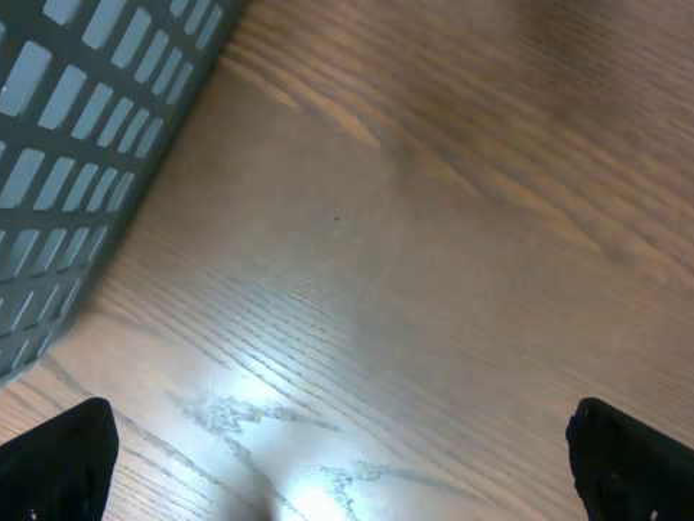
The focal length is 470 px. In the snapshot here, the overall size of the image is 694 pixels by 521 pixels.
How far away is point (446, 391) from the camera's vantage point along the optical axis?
0.319 metres

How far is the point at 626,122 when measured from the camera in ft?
1.010

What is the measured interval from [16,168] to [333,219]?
0.611ft

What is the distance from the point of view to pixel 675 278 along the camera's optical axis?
30.9 cm

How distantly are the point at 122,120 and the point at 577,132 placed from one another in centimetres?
27.6

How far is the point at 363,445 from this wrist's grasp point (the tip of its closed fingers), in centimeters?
24.7

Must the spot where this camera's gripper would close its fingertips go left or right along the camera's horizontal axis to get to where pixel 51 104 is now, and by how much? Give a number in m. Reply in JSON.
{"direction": "left", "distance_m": 0.109}

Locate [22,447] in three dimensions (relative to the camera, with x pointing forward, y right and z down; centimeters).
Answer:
(7.0, -5.0, 2.9)

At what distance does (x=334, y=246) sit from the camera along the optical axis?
1.051 feet

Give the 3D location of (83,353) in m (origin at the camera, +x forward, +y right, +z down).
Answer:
(0.331, -0.189, 0.067)

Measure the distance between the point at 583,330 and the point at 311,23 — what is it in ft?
0.901

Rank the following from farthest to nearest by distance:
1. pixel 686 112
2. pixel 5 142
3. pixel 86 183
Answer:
pixel 686 112 → pixel 86 183 → pixel 5 142

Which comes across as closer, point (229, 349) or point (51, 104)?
point (51, 104)

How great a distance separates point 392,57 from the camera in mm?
315

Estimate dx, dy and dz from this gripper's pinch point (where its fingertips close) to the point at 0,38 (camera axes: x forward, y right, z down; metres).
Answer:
(0.044, -0.102, -0.101)

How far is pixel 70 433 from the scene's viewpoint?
7.9 cm

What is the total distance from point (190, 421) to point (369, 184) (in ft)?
0.682

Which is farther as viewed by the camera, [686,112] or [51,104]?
[686,112]

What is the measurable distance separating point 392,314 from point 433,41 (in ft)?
0.606

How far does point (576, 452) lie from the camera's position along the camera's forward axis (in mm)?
95

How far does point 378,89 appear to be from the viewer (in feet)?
1.036

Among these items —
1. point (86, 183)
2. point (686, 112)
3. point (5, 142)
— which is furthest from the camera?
point (686, 112)

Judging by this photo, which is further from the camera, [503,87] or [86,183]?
[503,87]

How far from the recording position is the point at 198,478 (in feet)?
1.080

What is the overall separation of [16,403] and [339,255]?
0.850 ft

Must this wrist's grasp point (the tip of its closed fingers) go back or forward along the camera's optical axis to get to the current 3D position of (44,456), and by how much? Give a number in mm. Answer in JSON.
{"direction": "back", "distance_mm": 23}

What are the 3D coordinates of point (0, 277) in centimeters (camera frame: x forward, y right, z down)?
(20.2, -15.3, 0.7)
